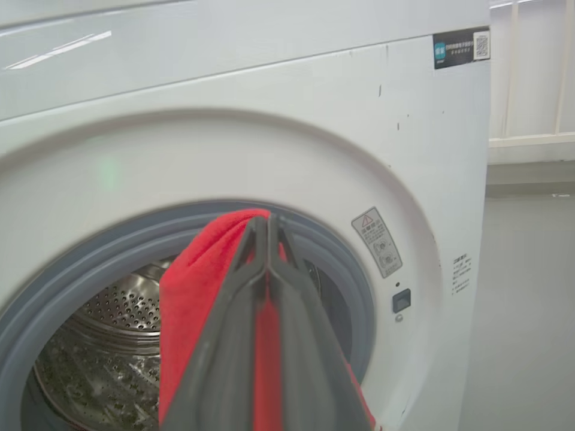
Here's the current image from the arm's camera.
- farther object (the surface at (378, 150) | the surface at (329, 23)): surface at (378, 150)
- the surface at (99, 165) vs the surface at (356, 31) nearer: surface at (99, 165)
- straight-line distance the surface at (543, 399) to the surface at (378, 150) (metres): 0.779
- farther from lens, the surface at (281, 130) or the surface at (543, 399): surface at (543, 399)
